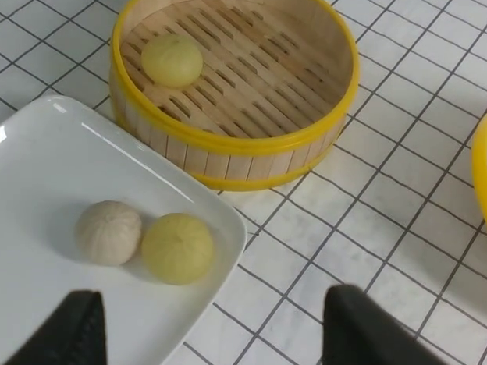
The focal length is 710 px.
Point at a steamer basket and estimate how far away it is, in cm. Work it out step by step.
Pixel: (243, 127)
Edges: (129, 1), (335, 139)
Span in pixels = sqrt((335 - 129)^2 + (139 - 1)^2) = 248 px
Physical span ≈ 22.6 cm
Distance = focal length * physical span / span in pixels = 710 * 22.6 / 248 = 64.7 cm
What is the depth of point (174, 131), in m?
0.576
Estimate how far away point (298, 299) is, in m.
0.557
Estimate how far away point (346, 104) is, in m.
0.600
